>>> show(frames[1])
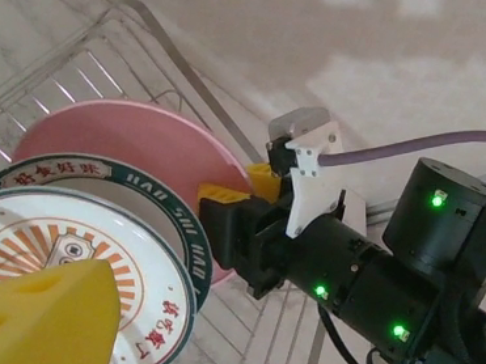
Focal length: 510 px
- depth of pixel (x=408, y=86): 68.2cm
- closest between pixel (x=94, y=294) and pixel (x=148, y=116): Pixel (x=94, y=294)
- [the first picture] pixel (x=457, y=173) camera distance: 31.3cm
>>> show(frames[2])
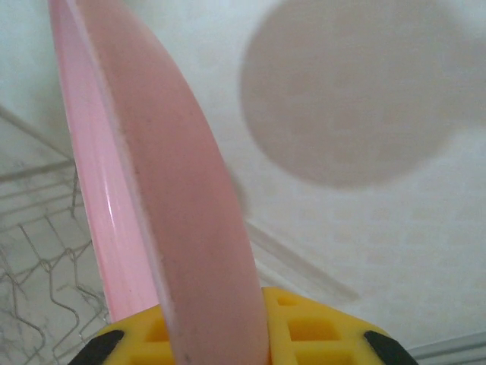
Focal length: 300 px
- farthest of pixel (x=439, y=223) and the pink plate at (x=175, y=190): Pixel (x=439, y=223)
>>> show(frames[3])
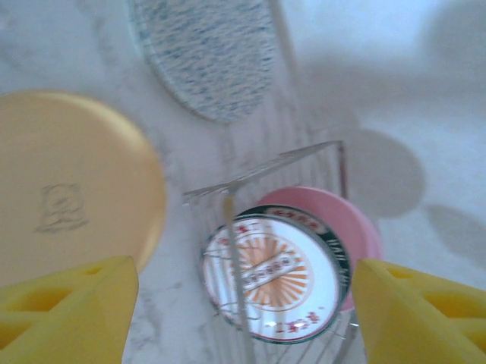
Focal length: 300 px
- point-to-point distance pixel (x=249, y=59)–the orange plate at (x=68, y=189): 31.8cm
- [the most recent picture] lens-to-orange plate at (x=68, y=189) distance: 27.7cm
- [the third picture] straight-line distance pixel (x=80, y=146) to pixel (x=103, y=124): 3.0cm
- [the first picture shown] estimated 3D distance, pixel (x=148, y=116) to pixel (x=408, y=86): 43.4cm
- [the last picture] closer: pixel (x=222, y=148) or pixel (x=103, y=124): Pixel (x=103, y=124)
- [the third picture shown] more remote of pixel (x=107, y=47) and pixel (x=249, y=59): Pixel (x=249, y=59)
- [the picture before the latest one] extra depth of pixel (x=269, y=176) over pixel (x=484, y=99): 13.0cm
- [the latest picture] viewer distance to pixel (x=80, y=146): 28.3cm
